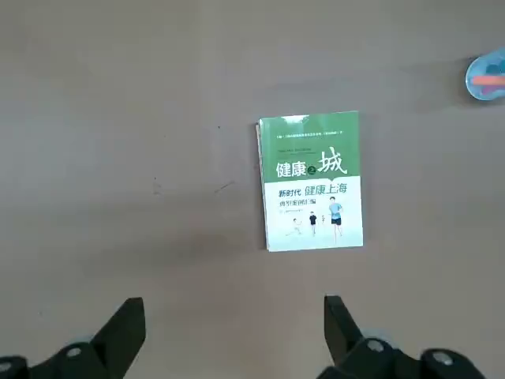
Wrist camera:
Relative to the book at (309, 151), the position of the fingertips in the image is lower.
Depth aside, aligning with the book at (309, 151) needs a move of 0.105 m right and 0.078 m up.
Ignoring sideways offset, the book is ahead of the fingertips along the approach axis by 0.393 m.
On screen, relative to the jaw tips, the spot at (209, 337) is lower.
